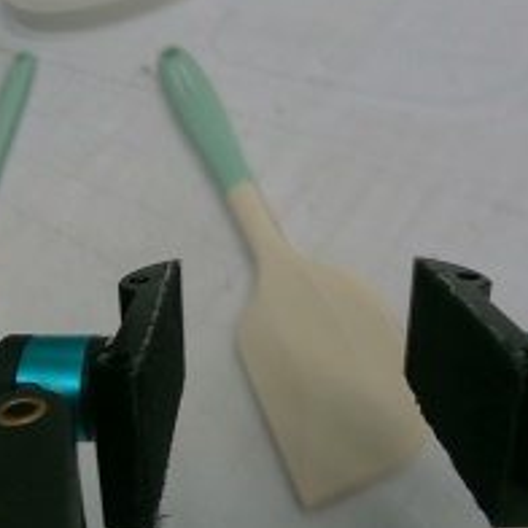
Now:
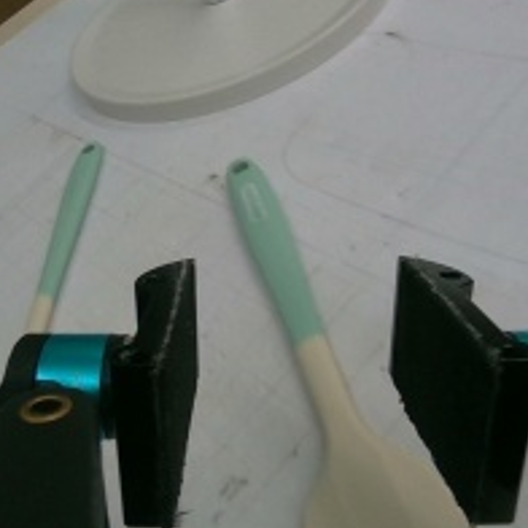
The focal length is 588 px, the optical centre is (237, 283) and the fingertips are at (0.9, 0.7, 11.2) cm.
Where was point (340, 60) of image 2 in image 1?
out of view
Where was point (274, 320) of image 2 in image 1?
[207, 178]
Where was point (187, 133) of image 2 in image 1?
[118, 34]
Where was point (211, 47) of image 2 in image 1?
out of view
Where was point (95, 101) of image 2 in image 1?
[26, 14]
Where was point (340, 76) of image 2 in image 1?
out of view
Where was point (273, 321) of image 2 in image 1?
[205, 180]
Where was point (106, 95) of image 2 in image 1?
[37, 7]
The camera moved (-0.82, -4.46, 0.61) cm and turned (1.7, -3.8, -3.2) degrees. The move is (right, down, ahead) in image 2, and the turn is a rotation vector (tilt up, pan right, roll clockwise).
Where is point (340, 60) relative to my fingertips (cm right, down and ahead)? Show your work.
Same point in image 1: out of view, so can't triangulate
Depth by eye: about 29.3 cm
Right of the camera = (x - centre x) * depth / focal length = (340 - 237) * 29.3 / 588 = 5.1 cm
Down from the camera = (y - centre y) * depth / focal length = (60 - 283) * 29.3 / 588 = -11.1 cm
Offset = (right, down, depth) - fingertips = (5.1, -11.1, 29.3) - (0.9, 0.7, 11.2) = (4.2, -11.8, 18.1) cm
Between the fingers? no
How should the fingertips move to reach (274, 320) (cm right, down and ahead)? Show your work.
Same point in image 1: (207, 178)
Lens distortion: small
Corrected for the turn = (207, 178) rotated by (-1.7, 3.8, 3.2) degrees = (251, 196)
Parallax in y = 196 - 320 = -124 px
Pixels from centre = 196 - 283 = -87 px
Depth = (focal length * move down - pixels from centre * move ahead) / parallax = (588 * (-4.46) - (-87) * 0.61) / (-124) = (-2622.48 - (-53.07)) / (-124) = -2569.41 / (-124) = 20.7 cm
Right of the camera = (x - centre x) * depth / focal length = (274 - 237) * 20.7 / 588 = 1.3 cm
Down from the camera = (y - centre y) * depth / focal length = (320 - 283) * 20.7 / 588 = 1.3 cm
Offset = (right, down, depth) - fingertips = (1.3, 1.3, 20.7) - (0.9, 0.7, 11.2) = (0.4, 0.6, 9.5) cm
Between the fingers? no
